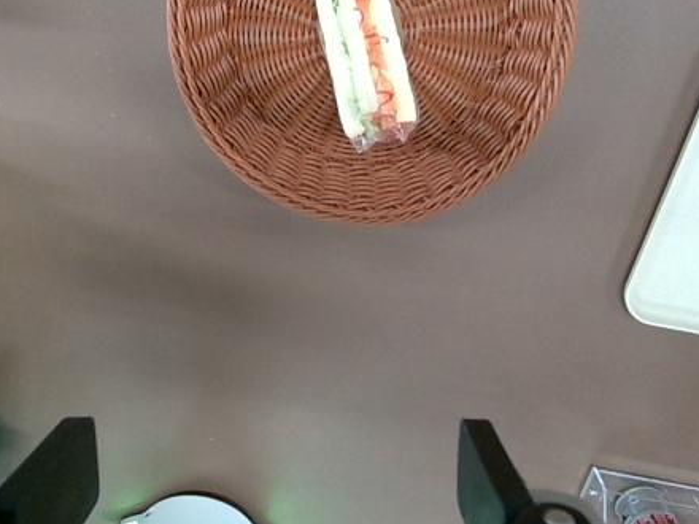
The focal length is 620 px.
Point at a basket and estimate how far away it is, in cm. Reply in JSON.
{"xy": [243, 143], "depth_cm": 50.2}
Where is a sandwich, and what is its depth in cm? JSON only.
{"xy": [367, 46], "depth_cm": 41.4}
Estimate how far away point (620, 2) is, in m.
0.472
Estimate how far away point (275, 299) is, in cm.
60.0
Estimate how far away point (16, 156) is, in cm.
56.3
